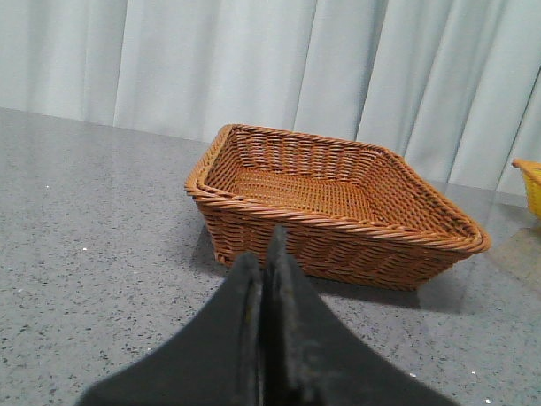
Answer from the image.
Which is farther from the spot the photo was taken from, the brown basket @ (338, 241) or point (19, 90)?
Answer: Point (19, 90).
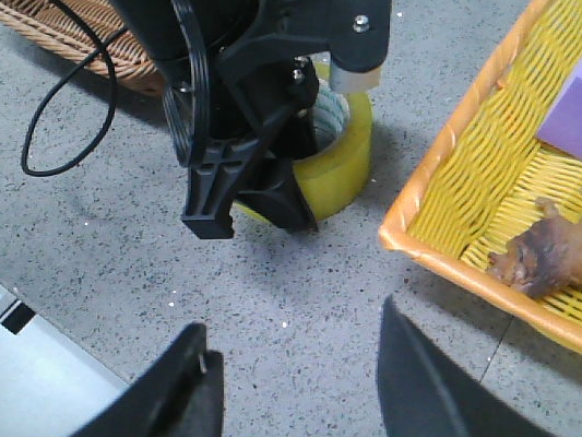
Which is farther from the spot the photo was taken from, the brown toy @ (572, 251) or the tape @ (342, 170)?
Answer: The tape.
